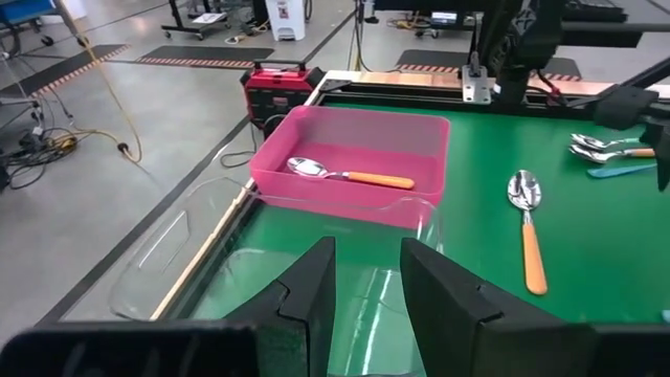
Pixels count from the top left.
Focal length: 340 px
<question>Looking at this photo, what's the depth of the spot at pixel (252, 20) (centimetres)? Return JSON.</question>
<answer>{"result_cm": 401.6}</answer>
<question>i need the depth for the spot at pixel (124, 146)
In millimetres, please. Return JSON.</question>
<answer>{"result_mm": 2254}</answer>
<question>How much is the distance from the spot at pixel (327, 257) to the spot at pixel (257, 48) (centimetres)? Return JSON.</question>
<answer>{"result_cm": 386.1}</answer>
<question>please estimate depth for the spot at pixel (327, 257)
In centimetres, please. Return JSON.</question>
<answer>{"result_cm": 8.8}</answer>
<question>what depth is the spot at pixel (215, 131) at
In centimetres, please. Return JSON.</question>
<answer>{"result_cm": 235.9}</answer>
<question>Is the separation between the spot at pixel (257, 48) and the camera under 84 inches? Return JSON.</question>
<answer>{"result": false}</answer>
